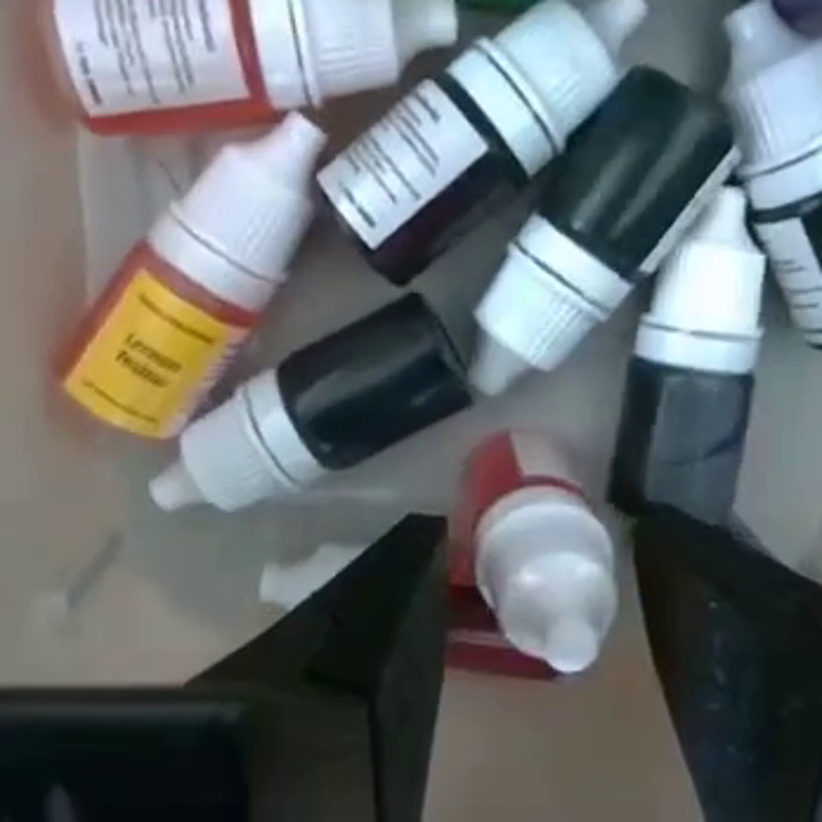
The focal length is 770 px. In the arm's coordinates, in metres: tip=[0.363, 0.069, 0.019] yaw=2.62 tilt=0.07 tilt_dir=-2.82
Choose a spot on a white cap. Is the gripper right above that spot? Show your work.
White cap: pixel (700, 324)
Going straight down, the gripper lands at: (546, 529)
Offset right in the picture ≈ 0.020 m
Offset up in the picture ≈ 0.029 m
Picture right, in the arm's axes = (cos(yaw), sin(yaw)) = (cos(2.62), sin(2.62)) = (-0.867, 0.498)
Picture up, in the arm's axes = (-sin(yaw), cos(yaw)) = (-0.498, -0.867)
Move = offset right × picture right + offset up × picture up = 0.020 × (-0.867, 0.498) + 0.029 × (-0.498, -0.867) = (-0.032, -0.015) m
Target = tip + move = (0.363, 0.069) + (-0.032, -0.015) = (0.331, 0.054) m
Distance to move = √((-0.032)² + (-0.015)²) = 0.035 m
Lined up (within 0.02 m)? 0.035 ≥ 0.02, so no
